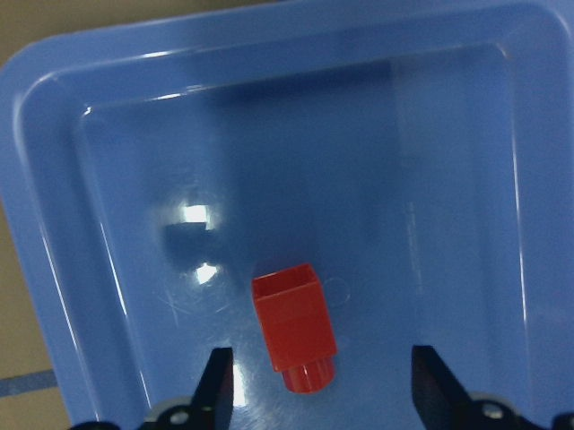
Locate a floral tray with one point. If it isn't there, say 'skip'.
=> skip
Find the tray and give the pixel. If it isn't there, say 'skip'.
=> (55, 225)
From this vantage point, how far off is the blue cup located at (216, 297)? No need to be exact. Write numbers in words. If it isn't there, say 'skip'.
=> skip
